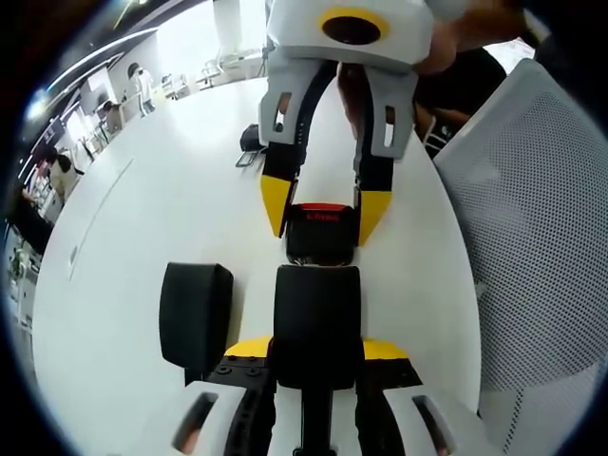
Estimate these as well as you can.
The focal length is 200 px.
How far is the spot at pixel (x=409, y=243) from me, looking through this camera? 16.1 cm
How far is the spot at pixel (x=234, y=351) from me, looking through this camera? 8.3 cm
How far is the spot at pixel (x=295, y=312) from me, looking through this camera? 9.7 cm
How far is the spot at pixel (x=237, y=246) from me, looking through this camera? 15.8 cm
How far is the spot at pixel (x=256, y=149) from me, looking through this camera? 21.3 cm
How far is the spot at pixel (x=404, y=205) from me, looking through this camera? 18.2 cm
